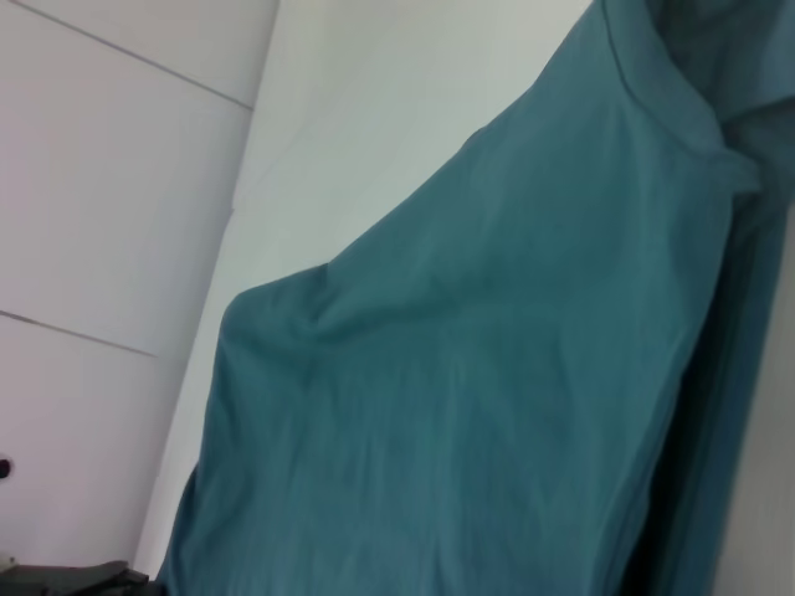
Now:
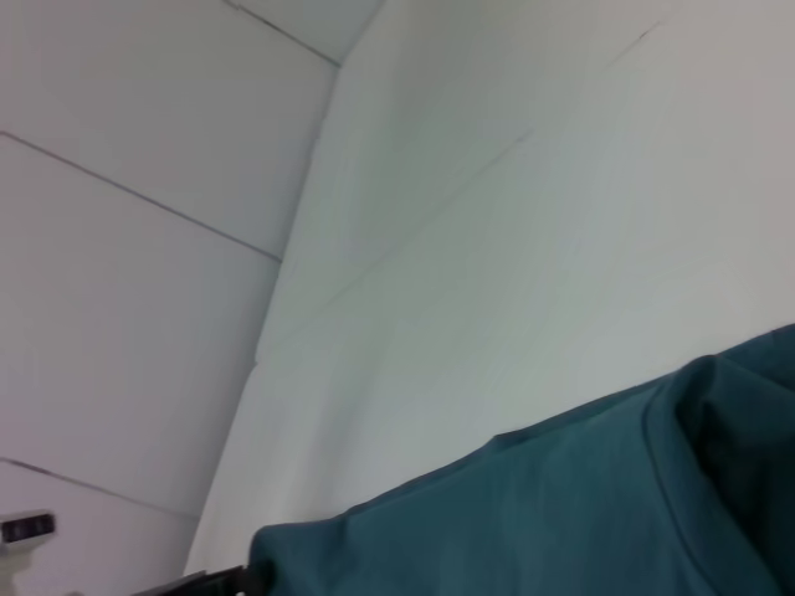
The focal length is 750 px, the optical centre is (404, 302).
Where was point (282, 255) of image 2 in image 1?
[253, 105]
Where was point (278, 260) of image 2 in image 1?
[250, 109]
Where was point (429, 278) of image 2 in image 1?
[395, 73]
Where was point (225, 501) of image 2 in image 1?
[211, 337]
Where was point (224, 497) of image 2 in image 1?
[209, 334]
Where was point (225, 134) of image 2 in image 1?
out of view
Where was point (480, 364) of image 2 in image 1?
[443, 132]
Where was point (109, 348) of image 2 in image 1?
[85, 197]
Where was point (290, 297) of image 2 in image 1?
[264, 140]
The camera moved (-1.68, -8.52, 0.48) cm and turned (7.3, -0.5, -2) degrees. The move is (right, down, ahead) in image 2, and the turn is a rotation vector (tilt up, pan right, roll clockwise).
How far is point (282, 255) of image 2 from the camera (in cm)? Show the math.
Same point in image 1: (253, 105)
Lens distortion: small
Without the rotation = (253, 105) rotated by (-7.3, 0.5, 2) degrees = (269, 200)
Disparity in y = 200 − 255 = -55 px
Pixels from centre = 200 − 302 = -102 px
Depth = (focal length × move down − pixels from centre × move ahead) ÷ disparity = (750 × (-8.52) − (-102) × 0.48) ÷ (-55) = (-6390 − (-48.96)) ÷ (-55) = -6341.04 ÷ (-55) = 115.3 cm
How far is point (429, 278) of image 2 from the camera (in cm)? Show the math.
Same point in image 1: (395, 73)
Lens distortion: small
Without the rotation = (395, 73) rotated by (-7.3, 0.5, 2) degrees = (408, 174)
Disparity in y = 174 − 278 = -104 px
Pixels from centre = 174 − 302 = -128 px
Depth = (focal length × move down − pixels from centre × move ahead) ÷ disparity = (750 × (-8.52) − (-128) × 0.48) ÷ (-104) = (-6390 − (-61.44)) ÷ (-104) = -6328.56 ÷ (-104) = 60.9 cm
